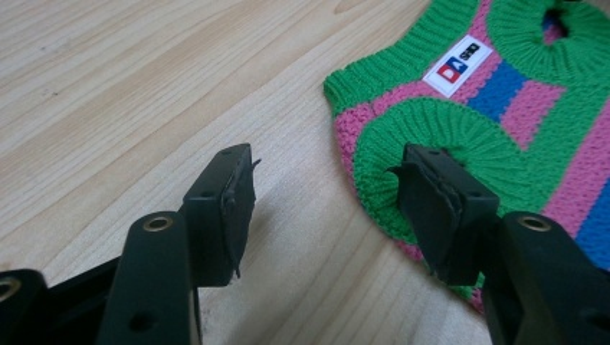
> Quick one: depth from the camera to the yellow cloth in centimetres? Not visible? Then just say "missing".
missing
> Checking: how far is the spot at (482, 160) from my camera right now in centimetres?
11.9 cm
